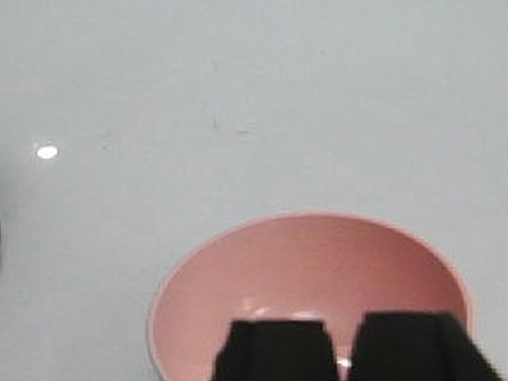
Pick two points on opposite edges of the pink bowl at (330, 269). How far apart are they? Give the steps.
Actual size ≈ 13.2 cm
Edges: (148, 331), (445, 265)
Size in the image = sqrt((445 - 148)^2 + (331 - 265)^2) = 304 px
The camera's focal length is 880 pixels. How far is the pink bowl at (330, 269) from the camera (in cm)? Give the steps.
Distance = focal length * actual size / size in the image = 880 * 13.2 / 304 = 38.2 cm
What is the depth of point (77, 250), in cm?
49.7
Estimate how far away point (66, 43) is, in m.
0.73
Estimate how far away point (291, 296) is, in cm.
42.2
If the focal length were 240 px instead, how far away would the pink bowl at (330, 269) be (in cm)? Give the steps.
Distance = focal length * actual size / size in the image = 240 * 13.2 / 304 = 10.4 cm
